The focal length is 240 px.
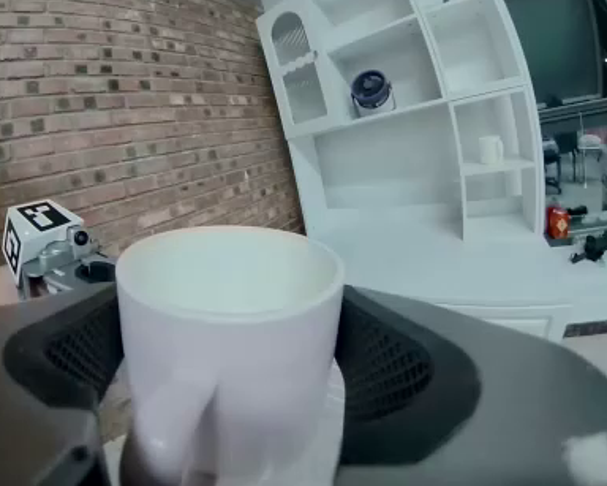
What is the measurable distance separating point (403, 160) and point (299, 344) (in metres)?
1.268

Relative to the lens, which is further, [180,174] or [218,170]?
[218,170]

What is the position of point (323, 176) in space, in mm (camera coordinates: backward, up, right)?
(-1382, 377, 124)

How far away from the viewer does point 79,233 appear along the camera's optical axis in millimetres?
203

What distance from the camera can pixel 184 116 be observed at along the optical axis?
735mm

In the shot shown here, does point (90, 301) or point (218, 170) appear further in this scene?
point (218, 170)

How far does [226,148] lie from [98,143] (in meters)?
0.541

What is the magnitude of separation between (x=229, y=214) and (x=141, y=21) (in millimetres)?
886

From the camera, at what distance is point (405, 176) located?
3.896 ft

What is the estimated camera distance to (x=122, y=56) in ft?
1.563

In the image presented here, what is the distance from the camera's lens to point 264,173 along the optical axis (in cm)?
116.2

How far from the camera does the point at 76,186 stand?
46.6 centimetres

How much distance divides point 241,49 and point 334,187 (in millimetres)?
924

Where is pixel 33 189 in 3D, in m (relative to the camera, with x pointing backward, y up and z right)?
(-0.366, 0.091, -0.695)

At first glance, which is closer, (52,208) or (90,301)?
(90,301)

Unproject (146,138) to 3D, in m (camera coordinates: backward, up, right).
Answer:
(-0.623, 0.332, -0.516)

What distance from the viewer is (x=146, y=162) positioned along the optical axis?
64.0 cm

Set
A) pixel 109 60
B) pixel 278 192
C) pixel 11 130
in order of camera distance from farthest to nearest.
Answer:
1. pixel 278 192
2. pixel 109 60
3. pixel 11 130

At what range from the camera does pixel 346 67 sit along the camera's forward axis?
98.4 cm

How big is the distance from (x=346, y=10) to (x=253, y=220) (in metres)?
1.164

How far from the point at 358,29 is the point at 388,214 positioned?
93.7 centimetres

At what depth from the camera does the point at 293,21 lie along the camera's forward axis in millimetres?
796

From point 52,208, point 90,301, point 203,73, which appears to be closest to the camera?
point 90,301
